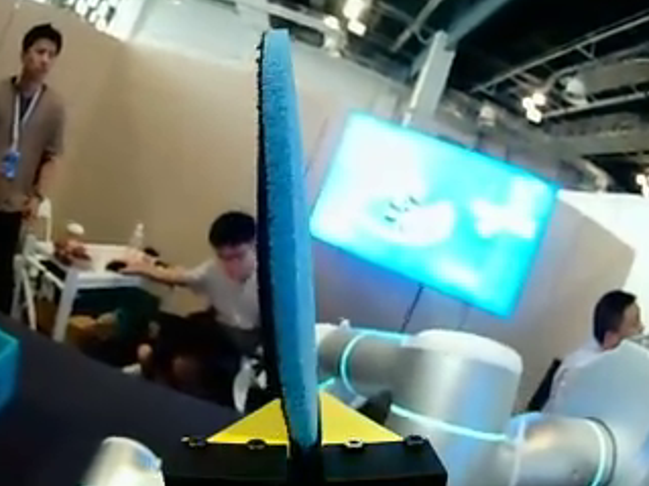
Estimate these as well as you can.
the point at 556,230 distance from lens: 2.227 metres
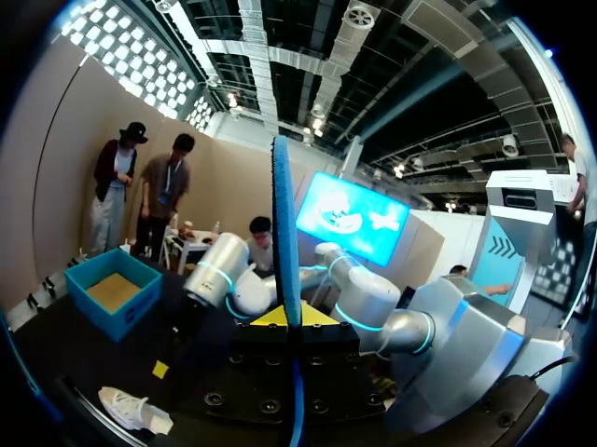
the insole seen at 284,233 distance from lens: 0.089 metres
